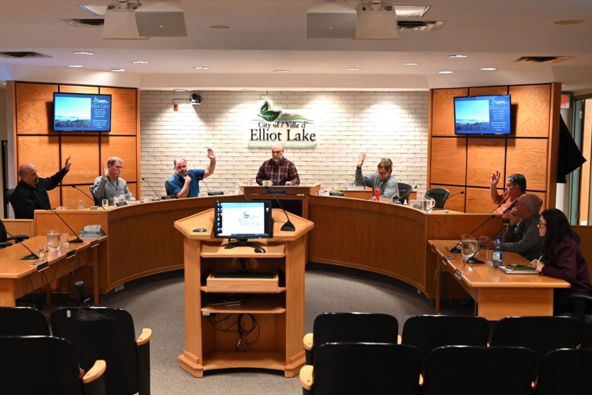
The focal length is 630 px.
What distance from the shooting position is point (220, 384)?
4.70m

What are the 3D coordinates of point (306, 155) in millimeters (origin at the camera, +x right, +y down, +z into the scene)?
(187, -767, 11664)

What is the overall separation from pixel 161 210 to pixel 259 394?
3693 mm

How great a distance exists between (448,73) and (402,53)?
108 inches

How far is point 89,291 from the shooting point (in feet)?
22.3

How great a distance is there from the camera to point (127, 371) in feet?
12.1

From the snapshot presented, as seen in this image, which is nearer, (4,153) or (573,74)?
(573,74)

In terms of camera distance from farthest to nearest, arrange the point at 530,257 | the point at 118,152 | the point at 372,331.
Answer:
the point at 118,152
the point at 530,257
the point at 372,331

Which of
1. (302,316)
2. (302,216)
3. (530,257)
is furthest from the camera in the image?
(302,216)

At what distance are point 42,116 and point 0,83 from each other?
1282 millimetres

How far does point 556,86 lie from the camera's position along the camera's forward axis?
28.8 feet

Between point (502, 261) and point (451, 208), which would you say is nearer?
point (502, 261)

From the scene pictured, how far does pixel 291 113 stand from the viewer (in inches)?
456

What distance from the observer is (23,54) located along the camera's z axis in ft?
25.0

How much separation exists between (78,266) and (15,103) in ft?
12.8

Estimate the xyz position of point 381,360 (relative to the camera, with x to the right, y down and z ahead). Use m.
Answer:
(0.41, 0.77, 3.01)

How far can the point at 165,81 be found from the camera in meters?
10.4

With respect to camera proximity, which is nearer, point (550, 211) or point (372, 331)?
point (372, 331)

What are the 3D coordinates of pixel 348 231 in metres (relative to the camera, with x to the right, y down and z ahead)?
(0.67, 0.43, 8.09)

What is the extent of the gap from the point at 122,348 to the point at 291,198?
4.75m

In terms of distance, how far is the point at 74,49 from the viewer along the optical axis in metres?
6.97

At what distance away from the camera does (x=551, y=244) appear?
5082 millimetres

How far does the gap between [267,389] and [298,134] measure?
24.4ft
